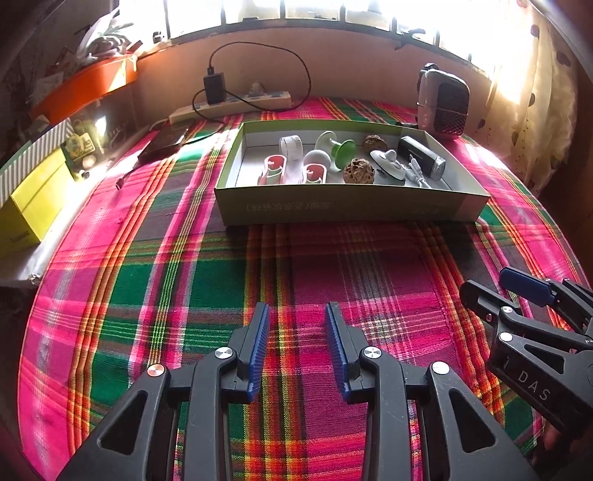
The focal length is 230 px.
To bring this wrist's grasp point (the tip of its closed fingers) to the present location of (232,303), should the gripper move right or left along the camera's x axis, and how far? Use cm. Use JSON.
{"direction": "left", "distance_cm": 3.8}

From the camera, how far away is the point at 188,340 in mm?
117

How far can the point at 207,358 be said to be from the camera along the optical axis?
73mm

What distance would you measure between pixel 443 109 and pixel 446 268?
1.023ft

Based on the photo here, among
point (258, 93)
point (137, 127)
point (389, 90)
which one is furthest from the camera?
point (389, 90)

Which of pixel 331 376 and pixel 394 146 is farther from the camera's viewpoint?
pixel 394 146

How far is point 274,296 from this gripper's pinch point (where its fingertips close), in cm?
1.6

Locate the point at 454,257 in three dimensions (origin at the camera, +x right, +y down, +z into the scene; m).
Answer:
(0.128, 0.005, 0.154)

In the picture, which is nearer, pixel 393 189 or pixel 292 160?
pixel 393 189

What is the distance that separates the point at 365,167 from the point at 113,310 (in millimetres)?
234

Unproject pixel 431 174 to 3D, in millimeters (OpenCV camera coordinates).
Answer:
(151, -86, 213)

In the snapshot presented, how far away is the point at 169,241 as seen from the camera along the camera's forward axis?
0.547ft

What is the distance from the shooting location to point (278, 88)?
0.451 m

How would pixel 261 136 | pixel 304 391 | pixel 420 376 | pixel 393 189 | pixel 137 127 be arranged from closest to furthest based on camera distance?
pixel 420 376, pixel 304 391, pixel 393 189, pixel 261 136, pixel 137 127

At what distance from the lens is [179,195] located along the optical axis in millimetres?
206

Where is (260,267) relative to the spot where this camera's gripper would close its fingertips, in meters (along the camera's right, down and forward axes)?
(-0.023, -0.024, 0.020)

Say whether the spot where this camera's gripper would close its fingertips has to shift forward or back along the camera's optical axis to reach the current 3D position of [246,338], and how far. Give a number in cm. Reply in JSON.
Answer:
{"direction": "back", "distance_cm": 4.3}

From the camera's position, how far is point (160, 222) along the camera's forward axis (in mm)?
182

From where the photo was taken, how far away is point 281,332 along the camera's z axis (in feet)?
0.400

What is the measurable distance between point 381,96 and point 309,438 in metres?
0.671

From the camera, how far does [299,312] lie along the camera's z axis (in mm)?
130

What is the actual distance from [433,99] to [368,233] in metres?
0.309

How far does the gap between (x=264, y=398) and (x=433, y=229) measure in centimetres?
18.0

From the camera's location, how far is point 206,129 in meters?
0.339

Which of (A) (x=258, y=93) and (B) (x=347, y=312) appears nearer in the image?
(B) (x=347, y=312)

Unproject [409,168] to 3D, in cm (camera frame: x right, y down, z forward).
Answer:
(12.9, -9.5, 22.6)

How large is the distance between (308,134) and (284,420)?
27.9 cm
